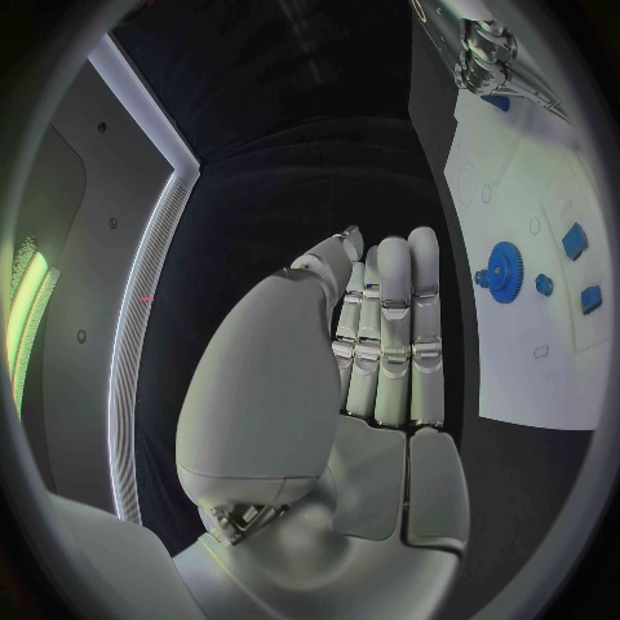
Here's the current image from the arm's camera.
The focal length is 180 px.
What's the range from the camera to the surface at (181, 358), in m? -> About 0.935 m
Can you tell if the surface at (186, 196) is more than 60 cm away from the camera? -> Yes
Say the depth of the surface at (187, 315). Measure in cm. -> About 98.2 cm
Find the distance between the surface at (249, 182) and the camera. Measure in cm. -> About 104.6 cm
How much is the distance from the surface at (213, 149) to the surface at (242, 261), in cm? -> About 138.4 cm
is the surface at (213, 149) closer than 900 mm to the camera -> No
